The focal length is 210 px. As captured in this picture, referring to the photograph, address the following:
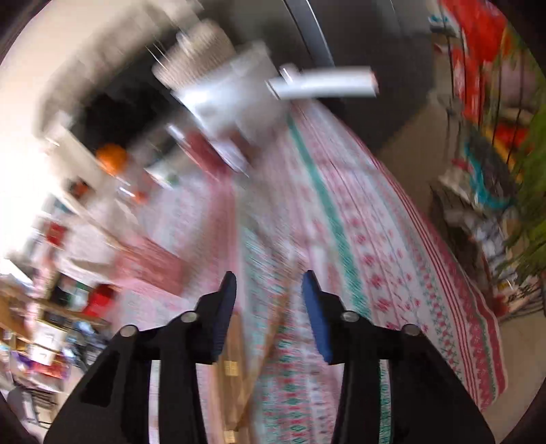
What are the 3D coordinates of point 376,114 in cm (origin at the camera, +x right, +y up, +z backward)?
(34.6, 35.9, -54.4)

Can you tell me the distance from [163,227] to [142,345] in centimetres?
43.4

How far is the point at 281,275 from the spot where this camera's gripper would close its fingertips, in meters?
0.14

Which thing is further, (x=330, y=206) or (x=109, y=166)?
(x=109, y=166)

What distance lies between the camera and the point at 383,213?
0.25 m

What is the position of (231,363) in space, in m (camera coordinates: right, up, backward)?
(-0.048, -0.175, -0.222)

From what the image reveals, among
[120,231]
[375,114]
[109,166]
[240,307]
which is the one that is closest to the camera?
[240,307]

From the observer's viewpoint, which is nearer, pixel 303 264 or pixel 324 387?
pixel 324 387

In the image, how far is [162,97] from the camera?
0.49 m

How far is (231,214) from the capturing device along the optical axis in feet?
1.21

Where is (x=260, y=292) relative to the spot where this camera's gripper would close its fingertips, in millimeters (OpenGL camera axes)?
(-12, -51, -137)

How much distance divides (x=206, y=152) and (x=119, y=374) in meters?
0.41

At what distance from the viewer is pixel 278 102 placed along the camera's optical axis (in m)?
0.39

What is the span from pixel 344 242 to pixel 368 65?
0.53m

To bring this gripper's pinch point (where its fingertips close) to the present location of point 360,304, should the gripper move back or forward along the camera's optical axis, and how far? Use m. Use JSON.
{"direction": "forward", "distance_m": 0.074}

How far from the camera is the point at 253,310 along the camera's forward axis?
25.7cm

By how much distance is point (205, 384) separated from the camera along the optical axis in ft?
0.72

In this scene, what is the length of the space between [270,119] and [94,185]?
653 millimetres

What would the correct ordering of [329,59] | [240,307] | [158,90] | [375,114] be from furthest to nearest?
[375,114] → [158,90] → [329,59] → [240,307]

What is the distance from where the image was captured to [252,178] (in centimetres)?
39.7

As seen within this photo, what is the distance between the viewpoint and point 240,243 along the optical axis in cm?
32.6

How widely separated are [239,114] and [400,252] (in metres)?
0.37

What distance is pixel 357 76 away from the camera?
26.8 centimetres

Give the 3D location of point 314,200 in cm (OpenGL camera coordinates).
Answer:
(6.7, 3.8, -30.9)

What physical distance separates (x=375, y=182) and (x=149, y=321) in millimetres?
451

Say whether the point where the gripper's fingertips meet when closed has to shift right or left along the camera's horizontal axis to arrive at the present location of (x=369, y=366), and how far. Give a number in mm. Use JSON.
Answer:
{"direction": "right", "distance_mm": 31}

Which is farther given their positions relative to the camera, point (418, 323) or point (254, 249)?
point (254, 249)
